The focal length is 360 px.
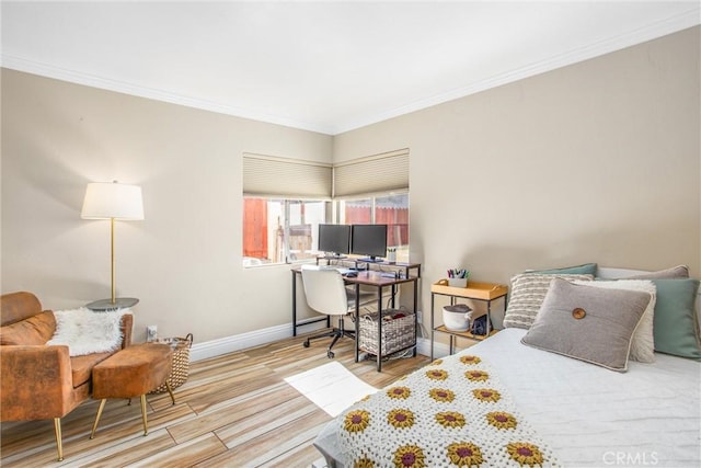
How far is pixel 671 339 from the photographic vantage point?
5.78 feet

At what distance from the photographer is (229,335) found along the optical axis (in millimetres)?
3623

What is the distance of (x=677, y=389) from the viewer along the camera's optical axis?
4.62 ft

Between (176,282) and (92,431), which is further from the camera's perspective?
(176,282)

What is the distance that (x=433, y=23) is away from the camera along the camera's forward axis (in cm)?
214

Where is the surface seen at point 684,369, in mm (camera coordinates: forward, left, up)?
(1596, -1493, -608)

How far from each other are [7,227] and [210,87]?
1.82 meters

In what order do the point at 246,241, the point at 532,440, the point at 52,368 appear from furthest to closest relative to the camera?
the point at 246,241
the point at 52,368
the point at 532,440

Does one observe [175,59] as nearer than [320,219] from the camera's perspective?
Yes

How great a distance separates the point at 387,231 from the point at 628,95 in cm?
213

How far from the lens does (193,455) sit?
6.63 ft

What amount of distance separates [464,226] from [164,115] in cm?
286

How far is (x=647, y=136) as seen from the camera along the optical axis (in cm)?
221

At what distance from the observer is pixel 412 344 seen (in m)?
3.46

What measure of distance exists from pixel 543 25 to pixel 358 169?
92.1 inches

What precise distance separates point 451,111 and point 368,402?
2705 mm

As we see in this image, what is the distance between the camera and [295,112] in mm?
3816

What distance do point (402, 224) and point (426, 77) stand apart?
148cm

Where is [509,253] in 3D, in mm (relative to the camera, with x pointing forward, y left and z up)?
(2857, -1278, -158)

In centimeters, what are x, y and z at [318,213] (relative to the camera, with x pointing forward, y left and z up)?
(455, 41, 27)

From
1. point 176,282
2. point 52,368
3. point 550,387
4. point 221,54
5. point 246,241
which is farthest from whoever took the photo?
point 246,241

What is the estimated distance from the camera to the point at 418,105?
3465 mm

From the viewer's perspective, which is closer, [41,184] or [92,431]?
[92,431]
